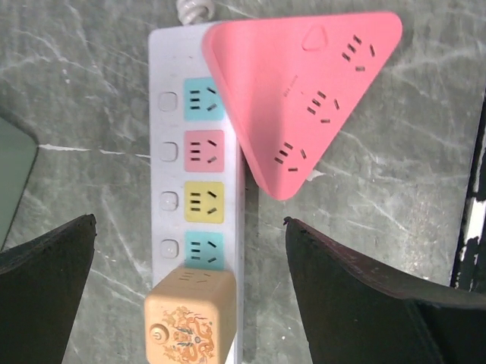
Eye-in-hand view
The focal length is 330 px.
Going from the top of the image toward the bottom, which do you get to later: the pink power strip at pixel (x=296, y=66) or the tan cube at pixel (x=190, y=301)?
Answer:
the tan cube
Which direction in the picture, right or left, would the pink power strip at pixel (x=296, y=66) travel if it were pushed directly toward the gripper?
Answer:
left
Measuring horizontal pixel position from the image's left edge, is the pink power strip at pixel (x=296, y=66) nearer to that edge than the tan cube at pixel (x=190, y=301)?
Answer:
no
